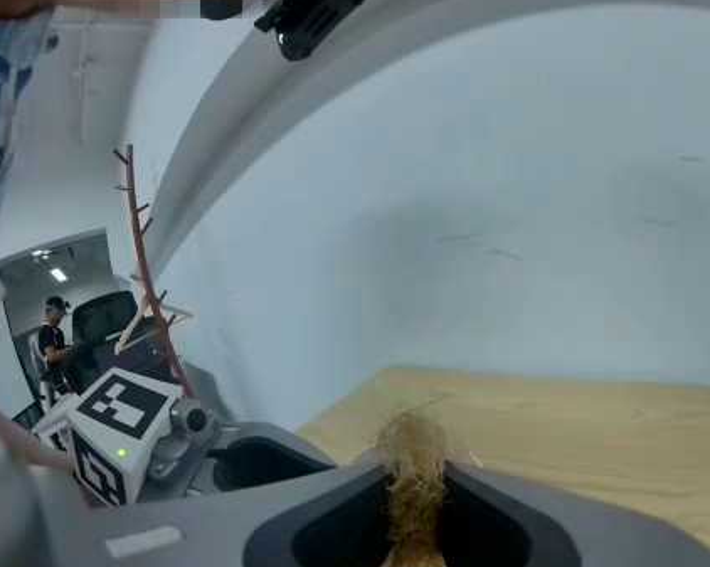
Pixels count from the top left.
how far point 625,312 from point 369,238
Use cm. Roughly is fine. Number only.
46

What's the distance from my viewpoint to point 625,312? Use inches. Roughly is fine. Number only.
9

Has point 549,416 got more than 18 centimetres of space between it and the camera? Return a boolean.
True

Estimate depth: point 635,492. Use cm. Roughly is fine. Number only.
9

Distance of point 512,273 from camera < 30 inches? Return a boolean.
True

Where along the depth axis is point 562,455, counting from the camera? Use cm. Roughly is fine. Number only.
17

